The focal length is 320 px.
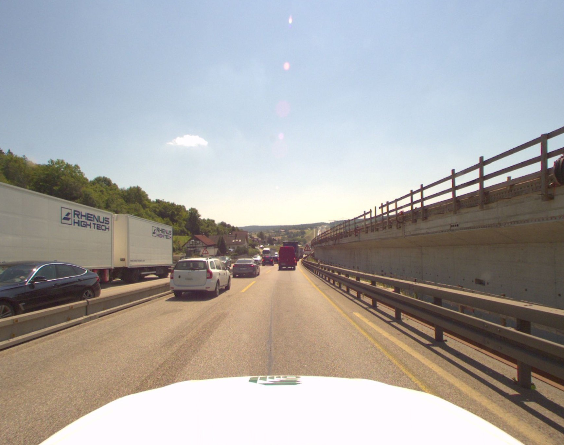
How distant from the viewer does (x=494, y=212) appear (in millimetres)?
10621

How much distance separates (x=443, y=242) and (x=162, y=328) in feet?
44.2

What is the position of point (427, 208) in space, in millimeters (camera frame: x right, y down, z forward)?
(6738, -591, 15156)

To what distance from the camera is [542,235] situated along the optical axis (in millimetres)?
9580

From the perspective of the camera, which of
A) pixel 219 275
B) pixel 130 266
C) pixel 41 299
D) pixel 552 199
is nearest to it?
pixel 41 299

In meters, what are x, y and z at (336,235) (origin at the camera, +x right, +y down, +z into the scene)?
(6.42, 1.59, 38.40)

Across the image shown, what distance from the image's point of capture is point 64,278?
8.24 meters

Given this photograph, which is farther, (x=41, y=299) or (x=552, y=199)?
(x=552, y=199)

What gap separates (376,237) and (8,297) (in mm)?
20584

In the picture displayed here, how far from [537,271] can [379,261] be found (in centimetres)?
1541

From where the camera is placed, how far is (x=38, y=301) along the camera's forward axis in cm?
724

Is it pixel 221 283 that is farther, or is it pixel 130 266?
pixel 130 266

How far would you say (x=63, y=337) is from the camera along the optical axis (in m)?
5.88

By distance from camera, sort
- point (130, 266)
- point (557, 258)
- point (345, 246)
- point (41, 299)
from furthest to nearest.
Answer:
point (345, 246) > point (130, 266) > point (557, 258) > point (41, 299)

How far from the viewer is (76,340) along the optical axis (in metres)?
5.65

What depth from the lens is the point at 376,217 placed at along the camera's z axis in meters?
22.6

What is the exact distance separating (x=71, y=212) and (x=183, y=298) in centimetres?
645

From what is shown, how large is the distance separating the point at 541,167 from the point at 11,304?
1314 centimetres

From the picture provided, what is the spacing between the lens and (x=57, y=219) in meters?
12.4

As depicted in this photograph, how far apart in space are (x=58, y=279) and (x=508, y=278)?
566 inches

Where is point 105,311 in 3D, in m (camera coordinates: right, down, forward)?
(-4.78, 2.37, 8.21)

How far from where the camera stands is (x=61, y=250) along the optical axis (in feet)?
40.9

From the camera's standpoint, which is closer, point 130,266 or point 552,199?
point 552,199
